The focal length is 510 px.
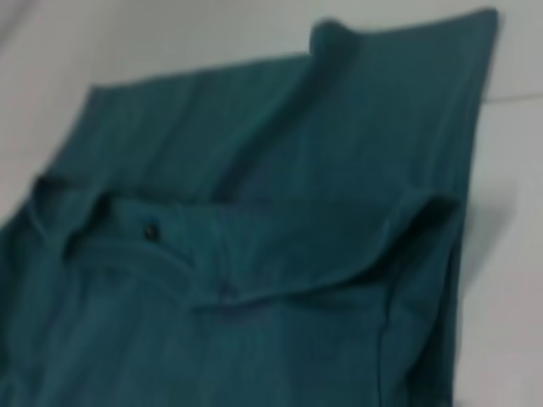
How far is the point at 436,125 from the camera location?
0.391m

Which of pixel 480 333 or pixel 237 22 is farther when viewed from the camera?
pixel 237 22

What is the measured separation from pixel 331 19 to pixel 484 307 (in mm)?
326

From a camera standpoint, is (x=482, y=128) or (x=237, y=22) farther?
(x=237, y=22)

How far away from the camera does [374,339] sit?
0.312 metres

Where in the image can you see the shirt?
(255,253)

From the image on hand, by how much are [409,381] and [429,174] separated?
0.482 ft

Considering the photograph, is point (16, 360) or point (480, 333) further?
point (16, 360)

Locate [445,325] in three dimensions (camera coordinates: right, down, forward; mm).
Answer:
(99, 69, 301)

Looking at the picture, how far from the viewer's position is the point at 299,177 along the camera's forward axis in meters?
0.423

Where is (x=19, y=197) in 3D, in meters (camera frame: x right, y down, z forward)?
(-0.306, -0.010, 0.620)

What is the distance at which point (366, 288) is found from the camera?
0.329 m

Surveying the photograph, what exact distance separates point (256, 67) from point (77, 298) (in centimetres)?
28.5

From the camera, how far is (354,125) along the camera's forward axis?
428mm

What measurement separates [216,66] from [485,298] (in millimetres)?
397

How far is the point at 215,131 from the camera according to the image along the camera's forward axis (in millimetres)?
507

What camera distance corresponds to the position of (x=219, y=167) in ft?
1.524

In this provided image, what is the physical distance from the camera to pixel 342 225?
36.8 centimetres
